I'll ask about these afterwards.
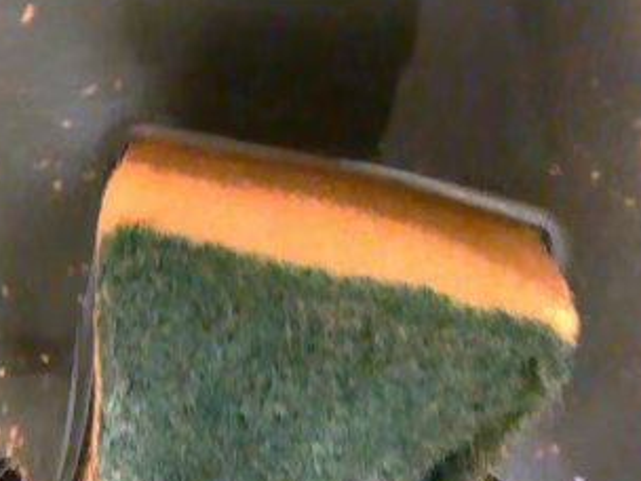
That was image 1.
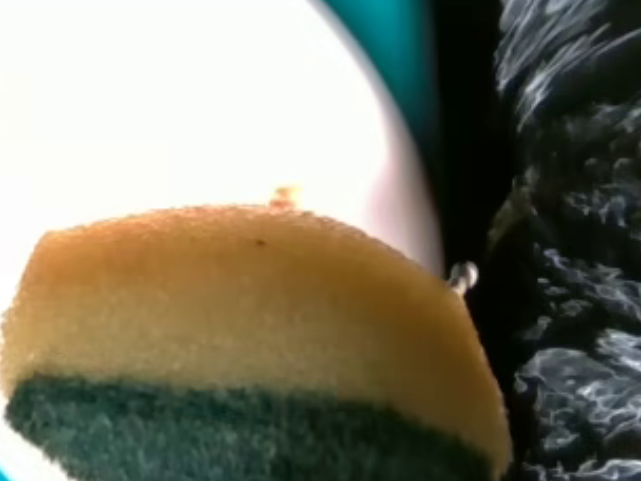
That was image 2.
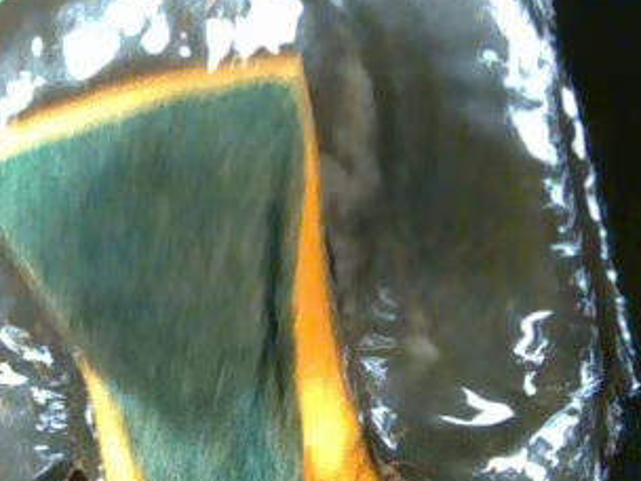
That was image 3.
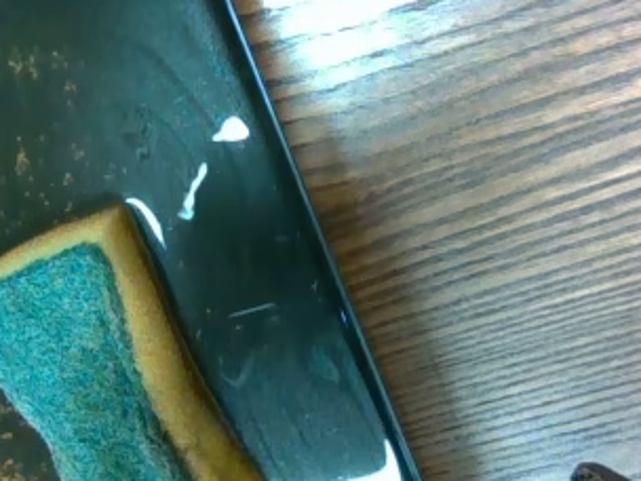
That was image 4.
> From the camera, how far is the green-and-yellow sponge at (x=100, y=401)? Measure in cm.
approx. 17.0 centimetres
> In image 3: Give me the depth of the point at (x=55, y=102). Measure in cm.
approx. 12.3 centimetres
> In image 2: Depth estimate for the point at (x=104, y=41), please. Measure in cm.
approx. 17.6 centimetres
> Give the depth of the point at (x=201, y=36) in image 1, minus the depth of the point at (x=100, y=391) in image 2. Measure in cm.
2.1 centimetres
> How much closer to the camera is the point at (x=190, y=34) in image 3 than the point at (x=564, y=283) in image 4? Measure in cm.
6.5 centimetres
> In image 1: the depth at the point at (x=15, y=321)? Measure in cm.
approx. 10.1 centimetres
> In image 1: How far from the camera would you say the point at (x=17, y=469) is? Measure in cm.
approx. 11.0 centimetres
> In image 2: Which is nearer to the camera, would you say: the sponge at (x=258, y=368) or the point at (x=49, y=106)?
the sponge at (x=258, y=368)
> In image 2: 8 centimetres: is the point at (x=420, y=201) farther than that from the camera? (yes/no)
yes
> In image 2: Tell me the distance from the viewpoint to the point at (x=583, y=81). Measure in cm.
approx. 13.6 centimetres
